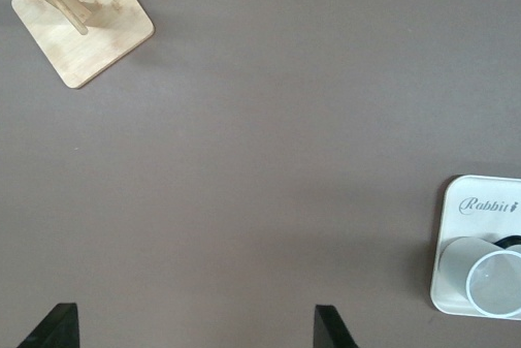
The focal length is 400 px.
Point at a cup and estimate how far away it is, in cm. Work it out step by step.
Position in the image: (496, 277)
Opposite edges: (489, 242), (489, 316)
Apparent size = 316 − 242 = 74 px
True size ≈ 10.3 cm
Depth = focal length × true size ÷ apparent size = 400 × 10.3 ÷ 74 = 55.7 cm
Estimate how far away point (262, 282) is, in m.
0.64
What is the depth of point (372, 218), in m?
0.62
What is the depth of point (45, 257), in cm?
64.7
